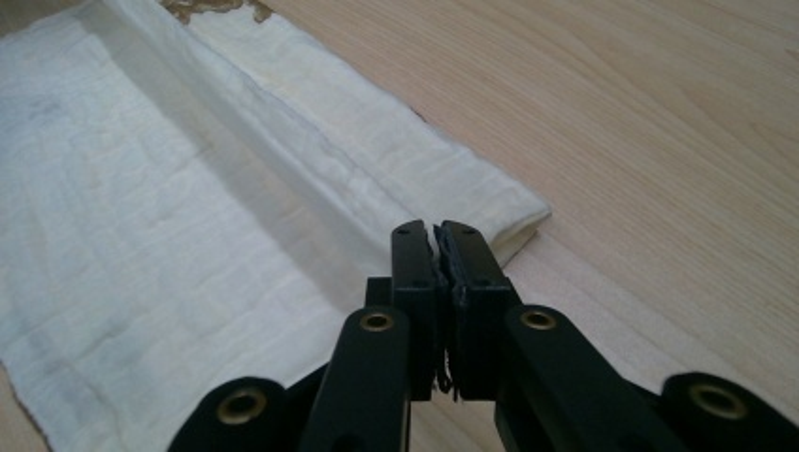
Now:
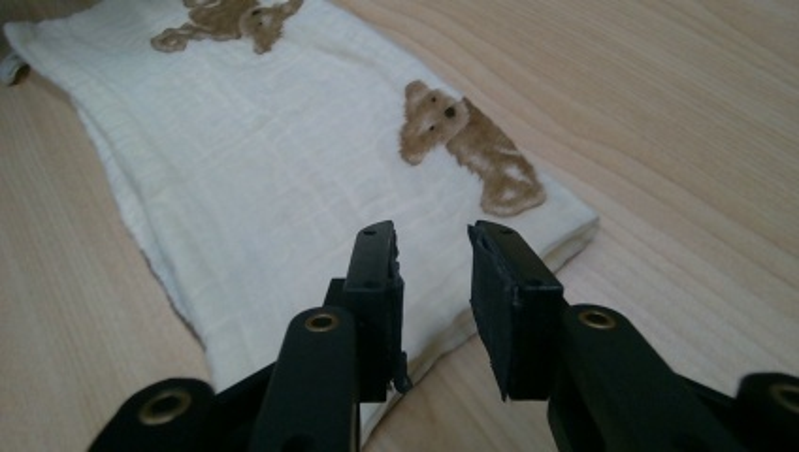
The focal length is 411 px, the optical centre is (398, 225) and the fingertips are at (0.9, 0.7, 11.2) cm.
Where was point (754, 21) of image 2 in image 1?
[633, 64]
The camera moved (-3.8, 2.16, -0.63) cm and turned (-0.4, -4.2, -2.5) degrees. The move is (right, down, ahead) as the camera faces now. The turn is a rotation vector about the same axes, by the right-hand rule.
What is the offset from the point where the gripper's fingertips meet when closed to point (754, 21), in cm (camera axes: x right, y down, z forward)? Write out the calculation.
Same point in image 1: (633, 64)
Lens distortion: small
Without the rotation = (633, 64) rotated by (0.4, 4.2, 2.5) degrees = (683, 65)
Parallax in x = 683 - 754 = -71 px
Pixels from centre = 683 - 398 = 285 px
Depth = (focal length * move right - pixels from centre * move ahead) / parallax = (411 * (-3.8) - 285 * (-0.63)) / (-71) = (-1561.8 - (-179.55)) / (-71) = -1382.25 / (-71) = 19.5 cm
Right of the camera = (x - centre x) * depth / focal length = (754 - 398) * 19.5 / 411 = 16.9 cm
Down from the camera = (y - centre y) * depth / focal length = (21 - 225) * 19.5 / 411 = -9.7 cm
From the fingertips = (right, down, depth) - fingertips = (16.9, -9.7, 19.5) - (0.9, 0.7, 11.2) = (16.0, -10.4, 8.3) cm
Between the fingers? no
